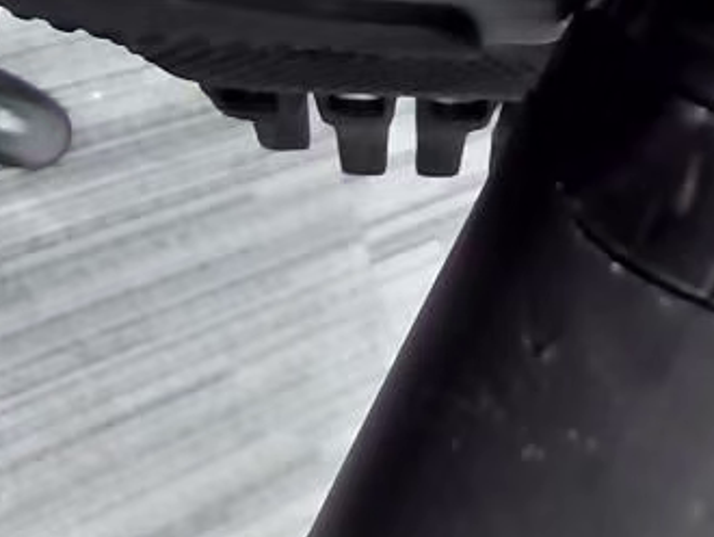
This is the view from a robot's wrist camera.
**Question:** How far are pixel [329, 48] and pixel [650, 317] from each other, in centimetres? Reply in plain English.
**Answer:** Taking depth into account, pixel [329, 48] and pixel [650, 317] are 4.3 centimetres apart.

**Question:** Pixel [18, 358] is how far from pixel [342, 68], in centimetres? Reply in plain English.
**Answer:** The Euclidean distance from pixel [342, 68] to pixel [18, 358] measures 61.5 centimetres.

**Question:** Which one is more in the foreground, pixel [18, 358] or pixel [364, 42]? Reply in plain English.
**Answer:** For pixel [18, 358] versus pixel [364, 42], closer to the camera is pixel [364, 42].

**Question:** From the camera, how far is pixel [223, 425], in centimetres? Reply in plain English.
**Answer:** The z-distance from the camera to pixel [223, 425] is 68.7 centimetres.

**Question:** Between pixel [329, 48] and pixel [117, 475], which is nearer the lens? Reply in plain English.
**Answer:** Comparing pixel [117, 475] and pixel [329, 48], the smaller distance from the camera belongs to pixel [329, 48].

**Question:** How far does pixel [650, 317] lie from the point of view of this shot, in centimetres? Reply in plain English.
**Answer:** Looking through the camera, pixel [650, 317] is about 5.4 centimetres away.

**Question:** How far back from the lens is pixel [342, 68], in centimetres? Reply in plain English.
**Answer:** The depth of pixel [342, 68] is 7.8 centimetres.

